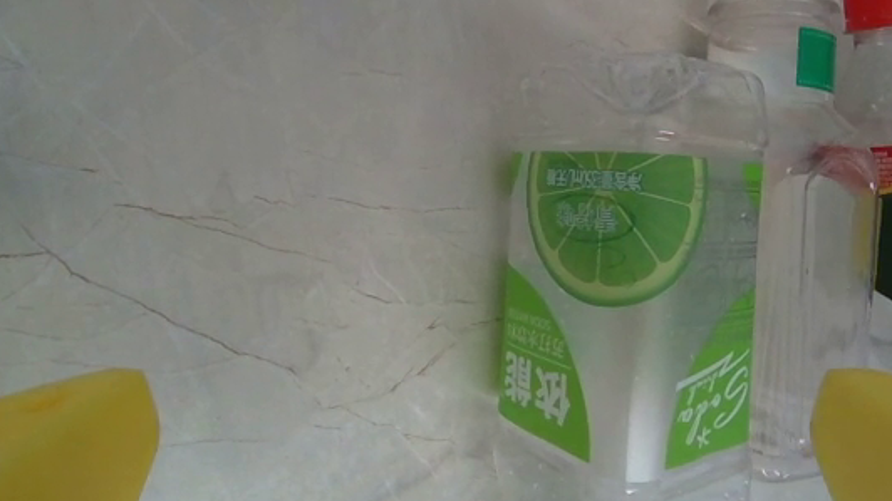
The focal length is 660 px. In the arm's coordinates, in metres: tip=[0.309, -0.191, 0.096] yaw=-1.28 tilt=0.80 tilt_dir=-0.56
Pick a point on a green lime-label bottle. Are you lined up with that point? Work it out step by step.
Green lime-label bottle: pixel (631, 322)
Spot straight below the gripper: (279, 319)
Offset right in the image ~ 0.059 m
Offset up in the image ~ 0.000 m
Image right, in the arm's axes = (cos(yaw), sin(yaw)) = (cos(-1.28), sin(-1.28)) = (0.287, -0.958)
Image up, in the arm's axes = (-sin(yaw), cos(yaw)) = (0.958, 0.287)
Move = offset right * image right + offset up * image up = 0.059 * (0.287, -0.958) + 0.000 * (0.958, 0.287) = (0.017, -0.057) m
Target = tip + move = (0.309, -0.191) + (0.017, -0.057) = (0.326, -0.248) m
Length of the move = sqrt(0.017**2 + (-0.057)**2) = 0.059 m
Lined up (within 0.02 m)? 0.059 >= 0.02, so no
